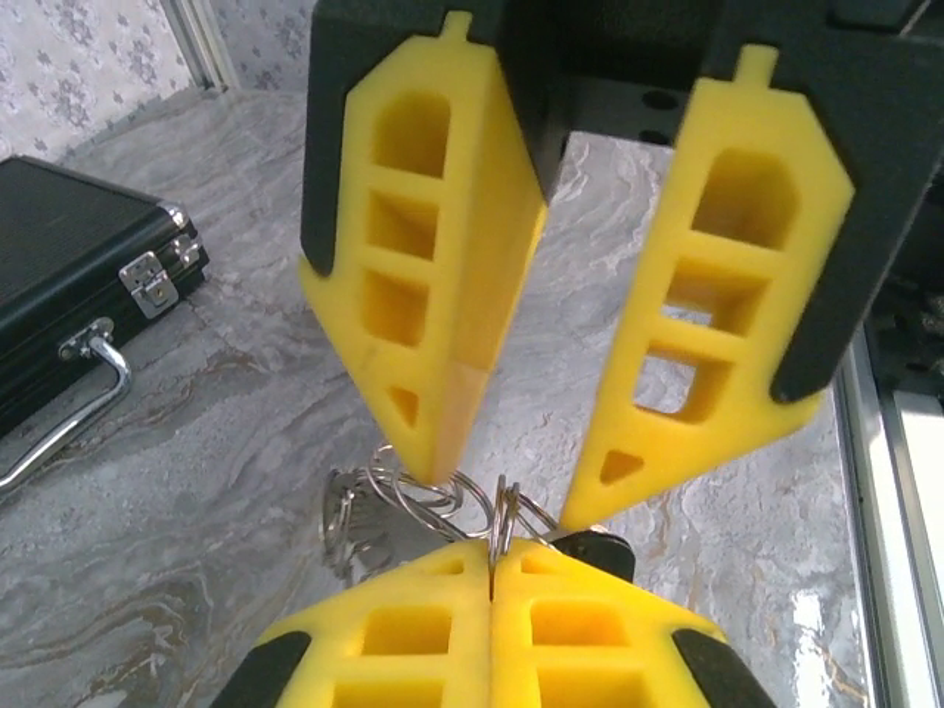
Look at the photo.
Operator: tcp to the black case seen at x=74, y=282 along the approach axis, how far
I need it in cm. Just the number.
Robot: 25.5
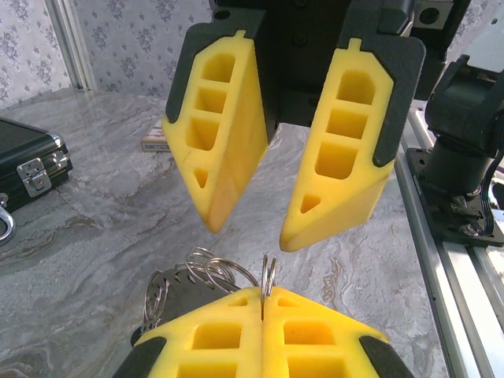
Operator: tcp to the black case seen at x=27, y=157 along the approach axis, how far
I need it in cm. Just the number.
Robot: 24.7
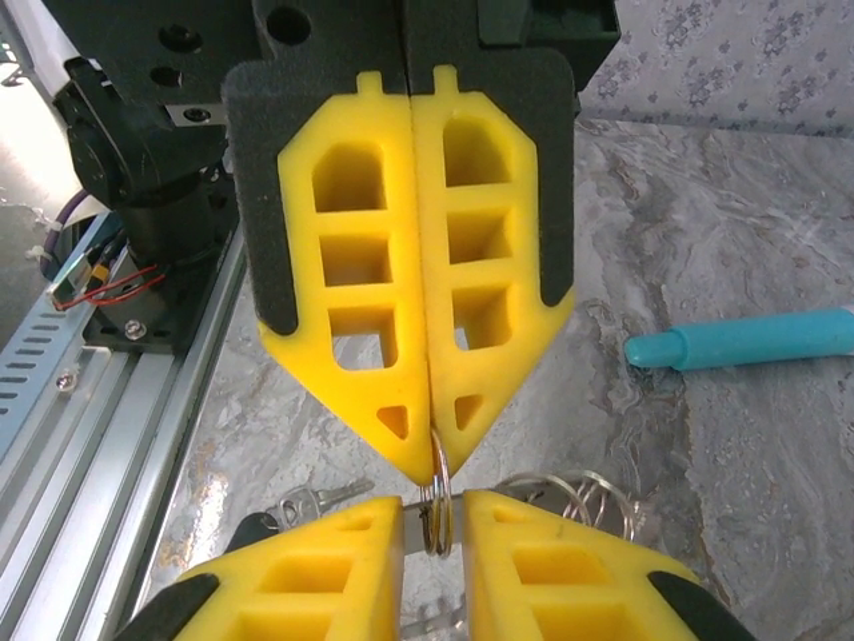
Operator: tcp to the silvery key seen at x=314, y=501 along the approach axis, how far
I need it in cm. Just the number.
Robot: 15.0
